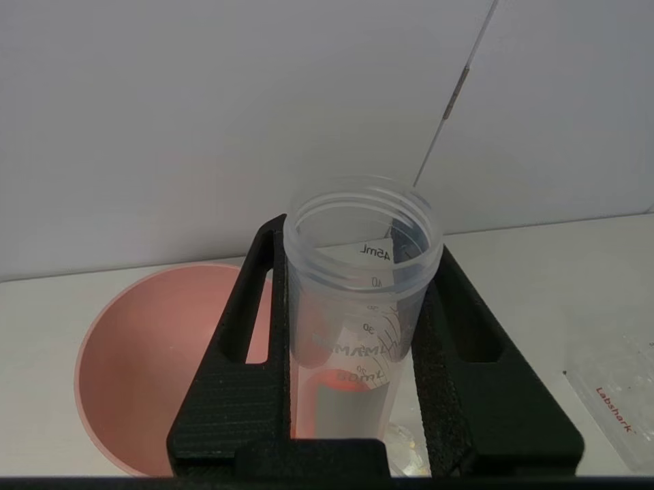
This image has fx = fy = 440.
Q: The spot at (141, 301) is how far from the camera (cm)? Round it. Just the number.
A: 30
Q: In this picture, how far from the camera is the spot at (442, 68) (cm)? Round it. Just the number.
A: 33
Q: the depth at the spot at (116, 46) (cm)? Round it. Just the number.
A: 25
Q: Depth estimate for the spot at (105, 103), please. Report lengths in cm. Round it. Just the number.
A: 27
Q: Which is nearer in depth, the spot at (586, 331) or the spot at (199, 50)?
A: spot at (199, 50)
